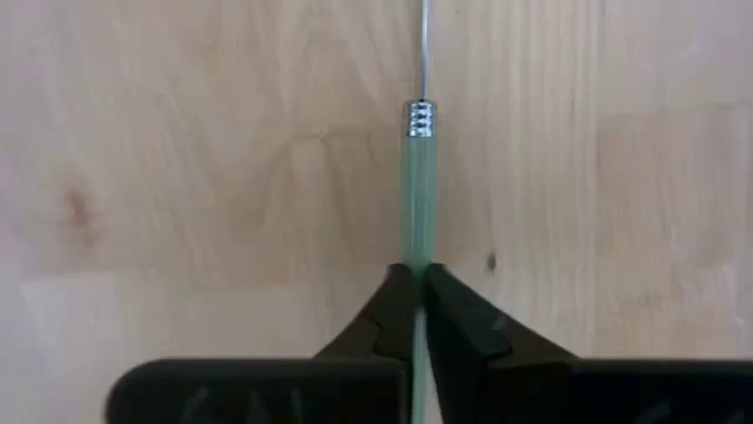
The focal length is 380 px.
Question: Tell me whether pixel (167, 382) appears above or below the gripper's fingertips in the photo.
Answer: below

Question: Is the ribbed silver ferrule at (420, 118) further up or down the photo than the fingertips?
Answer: up

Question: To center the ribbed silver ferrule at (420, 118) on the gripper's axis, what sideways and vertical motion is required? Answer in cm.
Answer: 0.1 right / 4.2 up

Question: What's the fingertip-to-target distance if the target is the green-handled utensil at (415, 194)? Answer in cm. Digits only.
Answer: 2.5

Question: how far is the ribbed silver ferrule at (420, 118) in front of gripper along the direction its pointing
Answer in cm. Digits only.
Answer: 2.0

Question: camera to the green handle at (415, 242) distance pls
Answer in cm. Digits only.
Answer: 11.9

